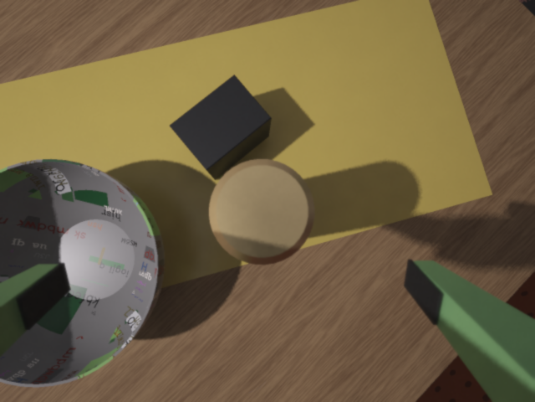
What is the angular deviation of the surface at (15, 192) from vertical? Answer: ~20°
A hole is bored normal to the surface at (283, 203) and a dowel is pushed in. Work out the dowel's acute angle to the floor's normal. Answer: ~0°
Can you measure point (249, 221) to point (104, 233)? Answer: ~19 cm
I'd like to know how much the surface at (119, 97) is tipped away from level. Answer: ~0°
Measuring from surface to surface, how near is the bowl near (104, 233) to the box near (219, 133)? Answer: ~5 cm
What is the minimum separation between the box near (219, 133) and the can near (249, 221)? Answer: ~3 cm
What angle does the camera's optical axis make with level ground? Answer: ~85°
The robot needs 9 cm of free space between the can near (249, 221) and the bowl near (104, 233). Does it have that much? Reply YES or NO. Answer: NO
